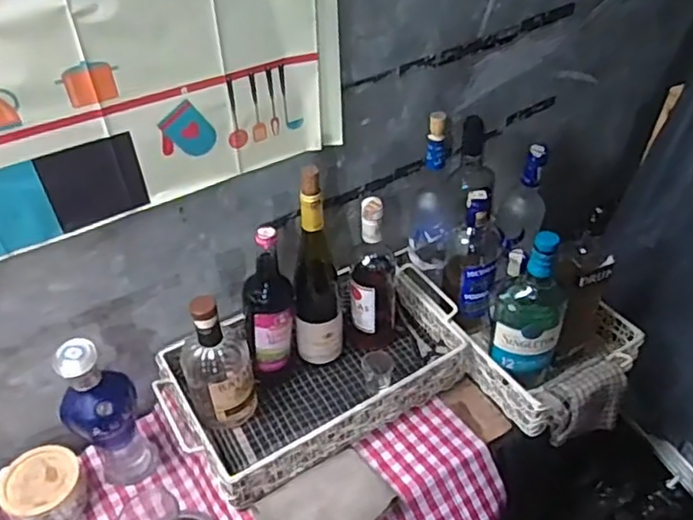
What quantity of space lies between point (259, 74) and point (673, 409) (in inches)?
34.52

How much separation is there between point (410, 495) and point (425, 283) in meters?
0.34

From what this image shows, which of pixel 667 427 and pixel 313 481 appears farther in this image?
pixel 667 427

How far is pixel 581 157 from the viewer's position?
4.150 feet

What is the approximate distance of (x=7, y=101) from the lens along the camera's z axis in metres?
0.63

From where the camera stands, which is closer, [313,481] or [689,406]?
[313,481]

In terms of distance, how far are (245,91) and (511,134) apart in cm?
54.8

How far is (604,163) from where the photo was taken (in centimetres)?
129.2

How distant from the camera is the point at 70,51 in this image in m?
0.63

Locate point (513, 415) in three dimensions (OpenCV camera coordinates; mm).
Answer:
(250, 233, 902)

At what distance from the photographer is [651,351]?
1.06m

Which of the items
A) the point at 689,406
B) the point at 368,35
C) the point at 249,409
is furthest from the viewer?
the point at 689,406

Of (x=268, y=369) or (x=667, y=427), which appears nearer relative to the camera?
(x=268, y=369)

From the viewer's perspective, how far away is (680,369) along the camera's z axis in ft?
3.31

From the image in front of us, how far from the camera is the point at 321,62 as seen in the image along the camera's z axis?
0.80 meters

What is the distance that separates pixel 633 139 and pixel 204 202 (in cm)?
94.3

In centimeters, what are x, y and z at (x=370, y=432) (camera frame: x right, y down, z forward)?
(3.5, 25.2, 89.4)

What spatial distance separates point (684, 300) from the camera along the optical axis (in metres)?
0.97

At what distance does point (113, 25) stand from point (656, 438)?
1033mm

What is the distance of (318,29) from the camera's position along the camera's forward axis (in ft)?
2.52

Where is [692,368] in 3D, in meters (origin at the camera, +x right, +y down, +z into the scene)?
(0.572, 0.179, 0.983)

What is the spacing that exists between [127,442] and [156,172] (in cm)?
36.2

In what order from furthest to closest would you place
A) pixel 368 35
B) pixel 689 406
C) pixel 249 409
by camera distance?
pixel 689 406 → pixel 249 409 → pixel 368 35
